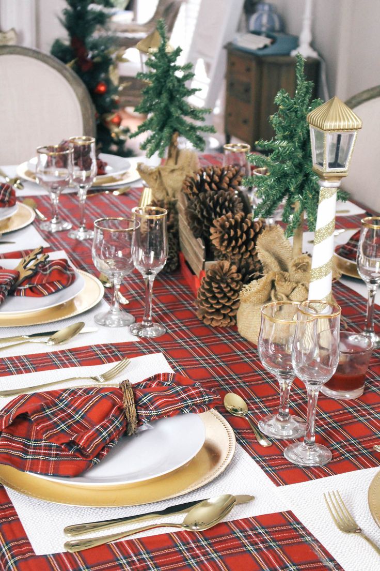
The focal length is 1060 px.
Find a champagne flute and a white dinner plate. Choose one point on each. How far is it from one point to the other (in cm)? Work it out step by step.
Champagne flute: pixel (314, 371), depth ≈ 134.1 cm
White dinner plate: pixel (146, 453), depth ≈ 135.8 cm
Difference across the image ≈ 24.0 cm
Depth difference = 135.8 - 134.1 = 1.7 cm
Straight-line distance = √(difference across the image² + depth difference²) = √(24.0² + 1.7²) = 24.1 cm
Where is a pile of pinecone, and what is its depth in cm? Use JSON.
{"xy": [222, 240], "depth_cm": 178.5}
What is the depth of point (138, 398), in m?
1.40
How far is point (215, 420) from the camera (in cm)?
144.5
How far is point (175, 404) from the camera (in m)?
1.41
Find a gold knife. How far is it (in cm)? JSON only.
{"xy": [142, 516], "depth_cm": 125.5}
